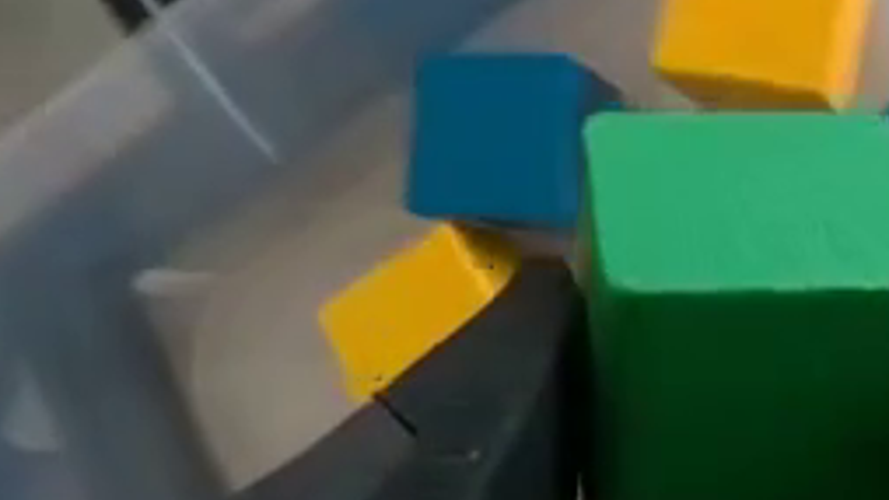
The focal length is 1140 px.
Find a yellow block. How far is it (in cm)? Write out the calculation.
Position in the image: (421, 291)
Edge pixels: (339, 355), (498, 241)
Size in pixels = √((498 − 339)² + (355 − 241)²) = 196 px
Physical size ≈ 3.5 cm
Depth = focal length × physical size ÷ size in pixels = 1140 × 3.5 ÷ 196 = 20.4 cm
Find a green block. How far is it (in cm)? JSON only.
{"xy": [789, 260], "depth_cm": 8.4}
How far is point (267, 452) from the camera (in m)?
0.233
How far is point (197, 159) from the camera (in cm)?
20.0
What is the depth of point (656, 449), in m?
0.086
